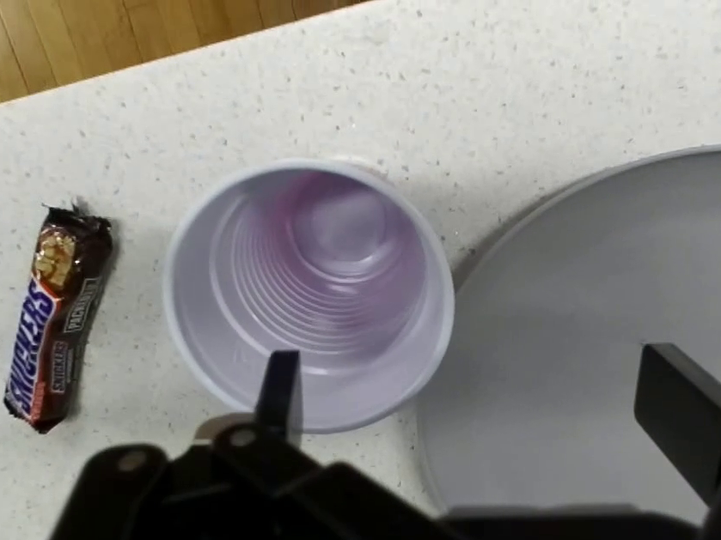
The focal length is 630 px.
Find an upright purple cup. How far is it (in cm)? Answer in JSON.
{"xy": [311, 291], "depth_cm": 29.5}
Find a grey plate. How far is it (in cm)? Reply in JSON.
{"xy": [571, 257], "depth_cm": 29.8}
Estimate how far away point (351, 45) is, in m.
0.280
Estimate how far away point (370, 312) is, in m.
0.279
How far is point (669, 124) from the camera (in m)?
0.277
